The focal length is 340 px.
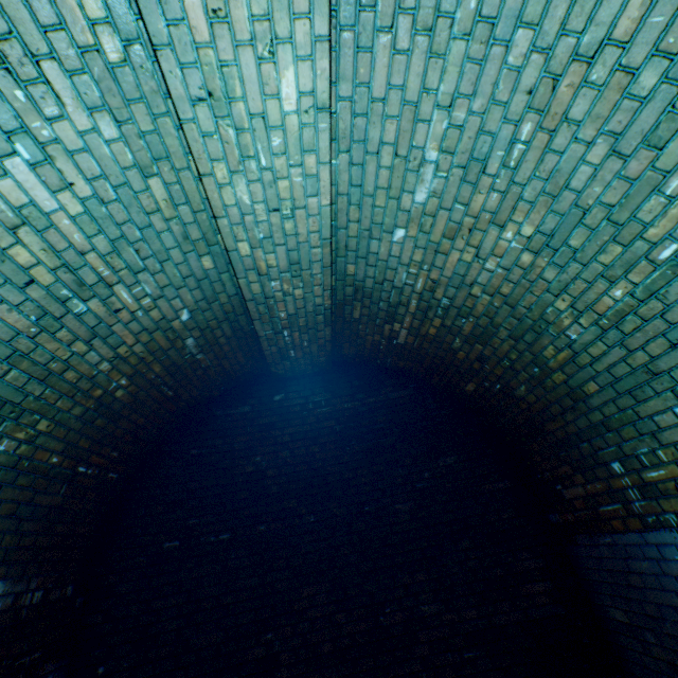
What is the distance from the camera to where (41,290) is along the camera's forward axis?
82.0 inches

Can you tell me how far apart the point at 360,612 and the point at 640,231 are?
12.7 ft

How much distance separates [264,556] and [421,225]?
11.7 feet

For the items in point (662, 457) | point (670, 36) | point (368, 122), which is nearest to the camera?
point (670, 36)

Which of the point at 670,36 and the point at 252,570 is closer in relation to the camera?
the point at 670,36

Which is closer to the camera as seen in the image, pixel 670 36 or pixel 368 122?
pixel 670 36

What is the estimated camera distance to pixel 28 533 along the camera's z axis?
8.30 ft

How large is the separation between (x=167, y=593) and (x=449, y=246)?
13.4 ft

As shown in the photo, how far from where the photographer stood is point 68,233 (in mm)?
2006

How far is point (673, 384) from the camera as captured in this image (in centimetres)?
202

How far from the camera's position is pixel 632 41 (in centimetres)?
141

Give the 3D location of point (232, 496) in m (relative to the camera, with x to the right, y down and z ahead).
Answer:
(-1.19, 1.76, 3.79)

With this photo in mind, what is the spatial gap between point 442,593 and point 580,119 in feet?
13.1

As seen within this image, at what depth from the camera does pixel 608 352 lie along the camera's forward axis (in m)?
2.31

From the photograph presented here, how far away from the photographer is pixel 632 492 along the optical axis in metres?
2.46

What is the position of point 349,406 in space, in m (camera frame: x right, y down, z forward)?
(0.13, 0.87, 4.40)

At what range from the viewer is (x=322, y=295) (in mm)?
3264

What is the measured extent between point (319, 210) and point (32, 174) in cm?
159

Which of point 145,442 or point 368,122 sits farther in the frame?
point 145,442

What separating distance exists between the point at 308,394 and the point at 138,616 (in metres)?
2.70

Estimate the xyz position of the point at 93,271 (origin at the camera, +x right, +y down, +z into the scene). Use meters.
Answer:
(-1.63, -0.45, 2.25)

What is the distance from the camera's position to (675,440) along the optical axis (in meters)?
2.10

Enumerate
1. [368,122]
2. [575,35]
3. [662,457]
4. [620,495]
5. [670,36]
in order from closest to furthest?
[670,36], [575,35], [368,122], [662,457], [620,495]
